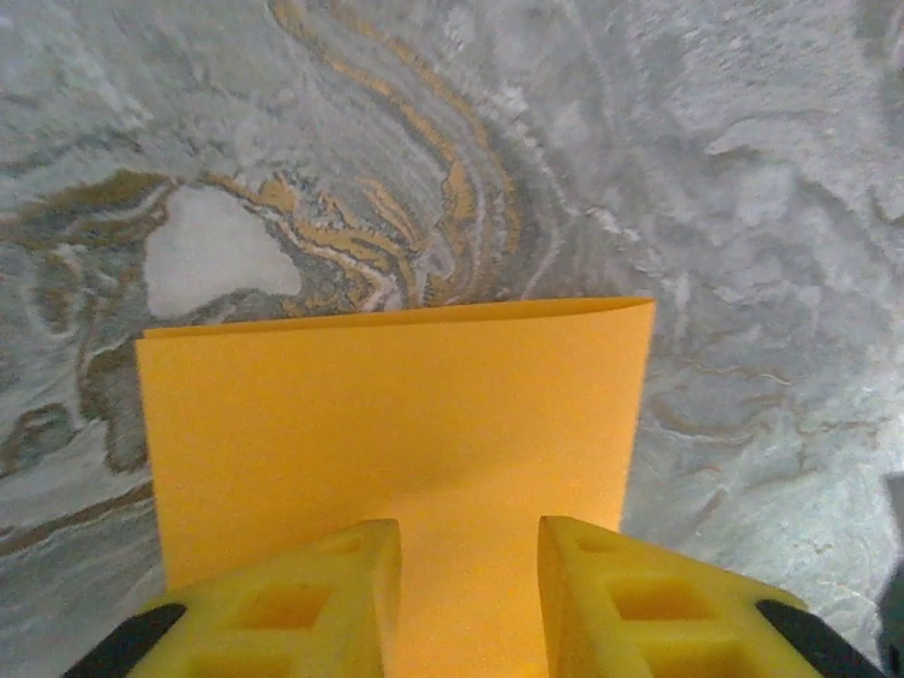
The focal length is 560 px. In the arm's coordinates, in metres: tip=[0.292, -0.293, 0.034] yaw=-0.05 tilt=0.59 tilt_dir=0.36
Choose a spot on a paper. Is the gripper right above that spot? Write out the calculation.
Paper: pixel (396, 410)
Where the gripper would land: (420, 504)
Gap right in the image ≈ -0.005 m
Gap up in the image ≈ 0.021 m
Image right, in the arm's axes = (cos(yaw), sin(yaw)) = (cos(-0.05), sin(-0.05)) = (0.999, -0.050)
Image up, in the arm's axes = (-sin(yaw), cos(yaw)) = (0.050, 0.999)
Move = gap right × image right + gap up × image up = -0.005 × (0.999, -0.050) + 0.021 × (0.050, 0.999) = (-0.004, 0.021) m
New position = tip + move = (0.292, -0.293) + (-0.004, 0.021) = (0.288, -0.272) m
Distance to move = √((-0.004)² + 0.021²) = 0.021 m
Lined up (within 0.02 m)? 0.021 ≥ 0.02, so no
